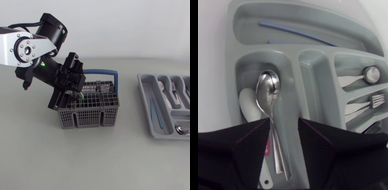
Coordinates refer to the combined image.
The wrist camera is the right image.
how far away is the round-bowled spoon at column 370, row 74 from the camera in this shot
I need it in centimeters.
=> Somewhere near 24.4 centimeters.
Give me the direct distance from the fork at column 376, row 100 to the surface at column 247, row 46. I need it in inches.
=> I'd say 11.6 inches.
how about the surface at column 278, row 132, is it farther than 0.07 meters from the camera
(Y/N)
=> Y
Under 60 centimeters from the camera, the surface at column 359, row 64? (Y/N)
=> Y
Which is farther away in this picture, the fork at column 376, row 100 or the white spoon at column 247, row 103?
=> The fork is deeper.
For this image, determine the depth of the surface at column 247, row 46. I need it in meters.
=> 0.106 meters.
